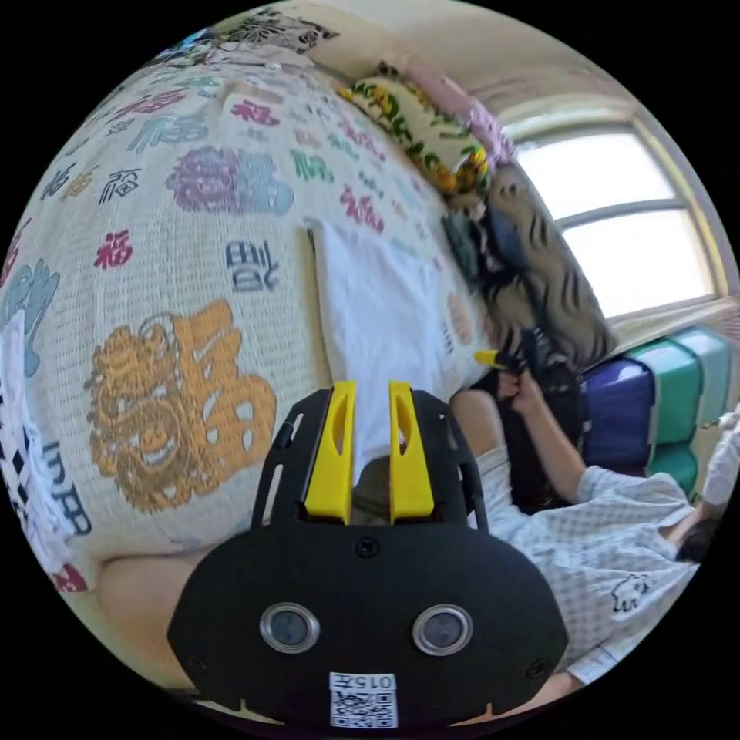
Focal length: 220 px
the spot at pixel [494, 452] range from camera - 436mm
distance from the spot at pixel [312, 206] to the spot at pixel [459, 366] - 503mm
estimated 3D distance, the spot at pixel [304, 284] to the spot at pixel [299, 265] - 30mm
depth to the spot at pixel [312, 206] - 286mm
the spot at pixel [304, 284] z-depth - 262mm
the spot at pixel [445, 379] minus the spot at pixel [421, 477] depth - 430mm
